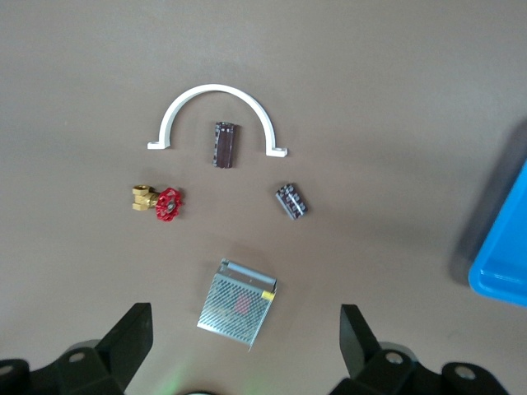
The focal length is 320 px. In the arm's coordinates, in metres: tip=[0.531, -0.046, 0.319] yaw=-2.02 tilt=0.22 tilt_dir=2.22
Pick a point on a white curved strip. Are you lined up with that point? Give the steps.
White curved strip: pixel (272, 150)
Going straight down, the gripper lands at: (281, 181)
Offset right in the picture ≈ -0.011 m
Offset up in the picture ≈ 0.050 m
Picture right, in the arm's axes = (cos(yaw), sin(yaw)) = (cos(-2.02), sin(-2.02)) = (-0.434, -0.901)
Picture up, in the arm's axes = (-sin(yaw), cos(yaw)) = (0.901, -0.434)
Move = offset right × picture right + offset up × picture up = -0.011 × (-0.434, -0.901) + 0.050 × (0.901, -0.434) = (0.050, -0.012) m
Target = tip + move = (0.531, -0.046) + (0.050, -0.012) = (0.581, -0.058) m
Distance to move = √(0.050² + (-0.012)²) = 0.051 m
Lined up (within 0.02 m)? 0.051 ≥ 0.02, so no
